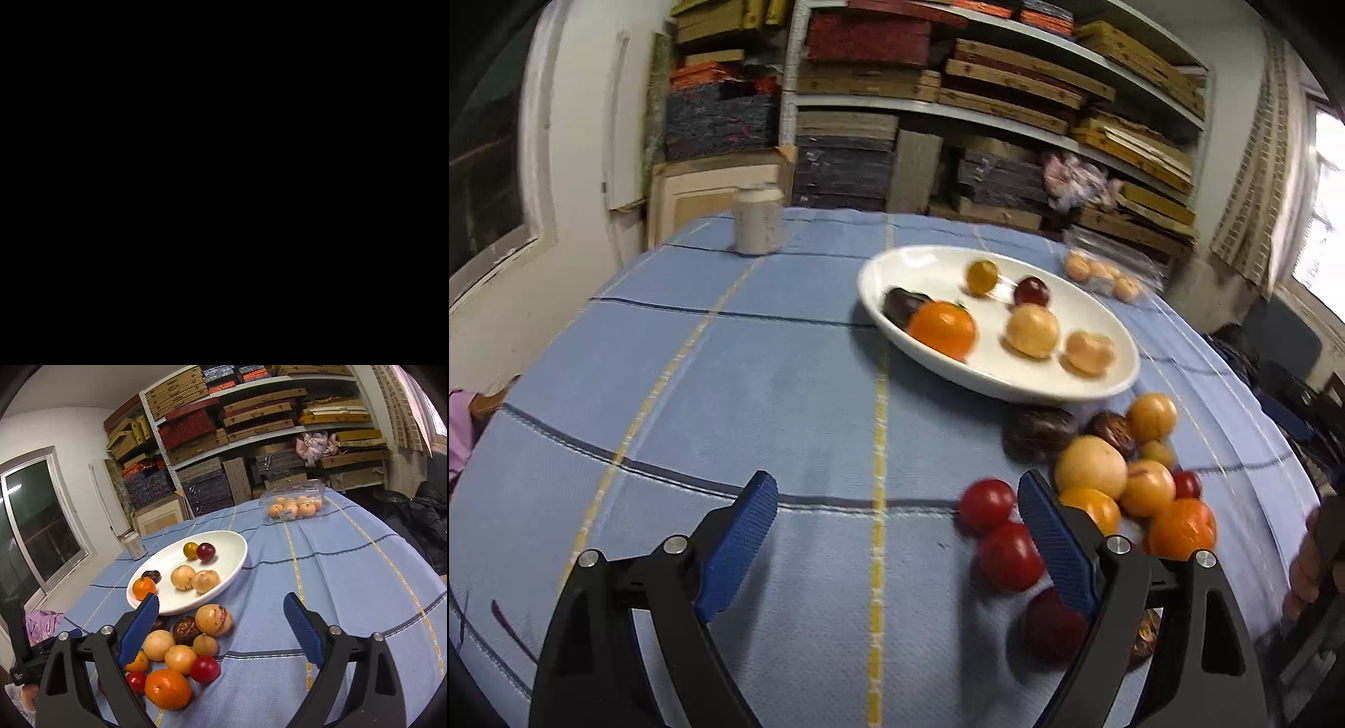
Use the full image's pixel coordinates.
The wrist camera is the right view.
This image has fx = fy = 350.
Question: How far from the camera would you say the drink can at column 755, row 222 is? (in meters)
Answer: 0.363

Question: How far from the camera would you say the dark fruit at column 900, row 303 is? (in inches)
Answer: 10.5

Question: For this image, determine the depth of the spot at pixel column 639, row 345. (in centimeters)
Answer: 22.8

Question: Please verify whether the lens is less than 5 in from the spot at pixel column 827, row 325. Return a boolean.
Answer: false

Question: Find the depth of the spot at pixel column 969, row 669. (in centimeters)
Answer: 10.5

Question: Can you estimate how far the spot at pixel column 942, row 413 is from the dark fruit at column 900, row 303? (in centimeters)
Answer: 9.5

